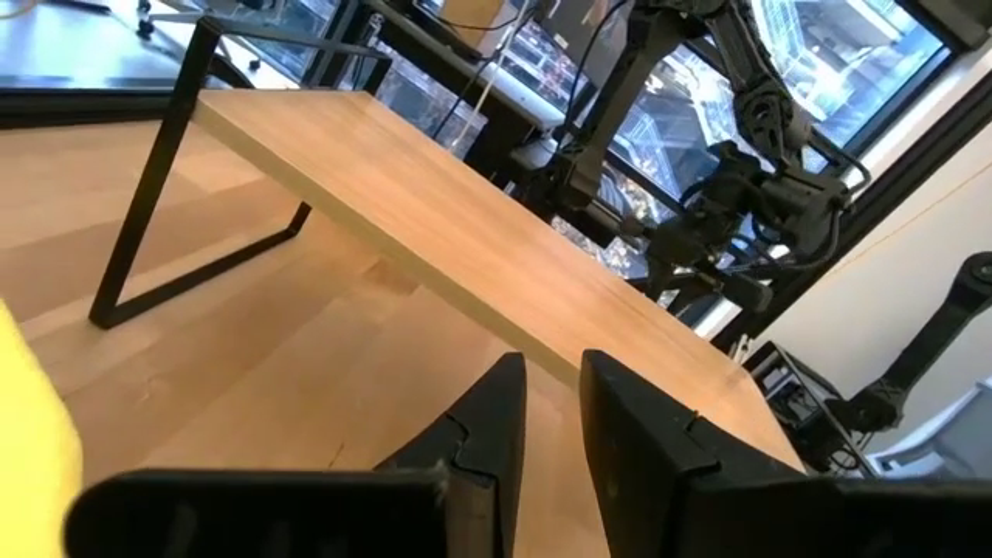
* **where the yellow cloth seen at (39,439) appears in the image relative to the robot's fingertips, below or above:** below
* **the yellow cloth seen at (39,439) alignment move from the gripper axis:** 17.9 cm left and 6.0 cm down
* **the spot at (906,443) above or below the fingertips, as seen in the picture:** below
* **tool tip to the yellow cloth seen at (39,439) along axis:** 5.4 cm
